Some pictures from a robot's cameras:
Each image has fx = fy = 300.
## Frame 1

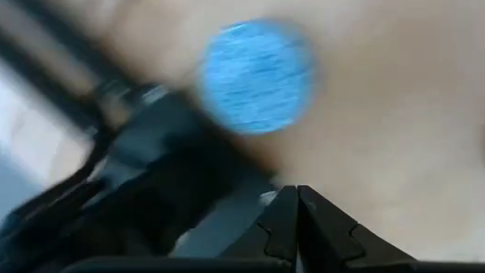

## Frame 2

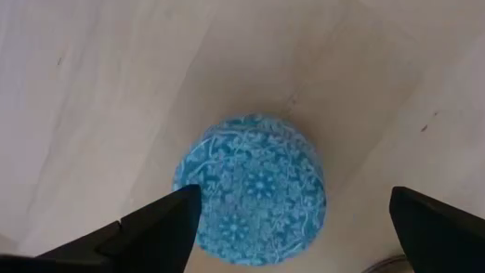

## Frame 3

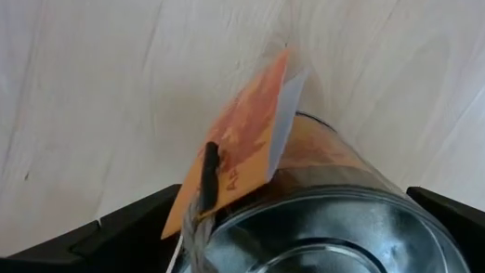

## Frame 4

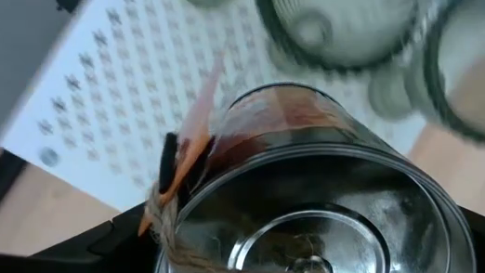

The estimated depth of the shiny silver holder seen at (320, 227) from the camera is 7.4 cm.
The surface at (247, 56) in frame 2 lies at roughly 13.7 cm from the camera.
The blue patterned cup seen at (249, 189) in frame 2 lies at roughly 11.7 cm from the camera.
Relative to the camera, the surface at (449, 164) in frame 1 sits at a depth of 17.9 cm.
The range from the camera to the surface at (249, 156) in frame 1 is 22.3 cm.
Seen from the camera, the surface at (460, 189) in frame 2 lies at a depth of 14.1 cm.
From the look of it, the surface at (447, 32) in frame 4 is 19.5 cm from the camera.
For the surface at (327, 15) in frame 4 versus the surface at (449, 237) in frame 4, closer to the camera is the surface at (449, 237) in frame 4.
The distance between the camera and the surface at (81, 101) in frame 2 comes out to 15.7 cm.
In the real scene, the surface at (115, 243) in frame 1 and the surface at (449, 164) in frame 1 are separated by 19.3 cm, point to point.
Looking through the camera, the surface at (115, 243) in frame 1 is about 12.6 cm away.
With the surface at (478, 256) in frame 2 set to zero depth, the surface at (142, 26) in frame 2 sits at 7.8 cm.
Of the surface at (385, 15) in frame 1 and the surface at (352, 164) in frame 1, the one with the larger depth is the surface at (352, 164) in frame 1.
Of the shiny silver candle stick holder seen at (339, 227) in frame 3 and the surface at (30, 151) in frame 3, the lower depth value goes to the shiny silver candle stick holder seen at (339, 227) in frame 3.
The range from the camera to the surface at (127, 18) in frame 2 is 14.0 cm.
